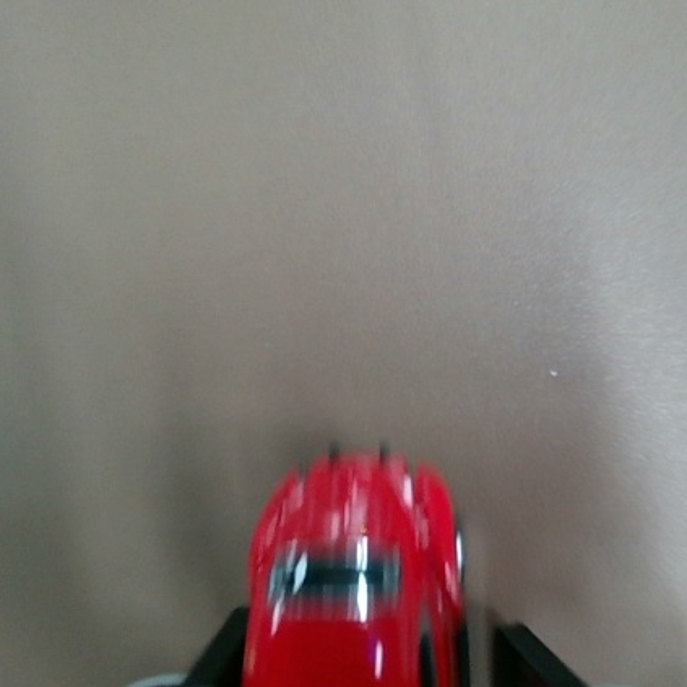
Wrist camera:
fingertips to the red beetle toy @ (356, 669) under 2 cm? Reply YES or NO.
Answer:
NO
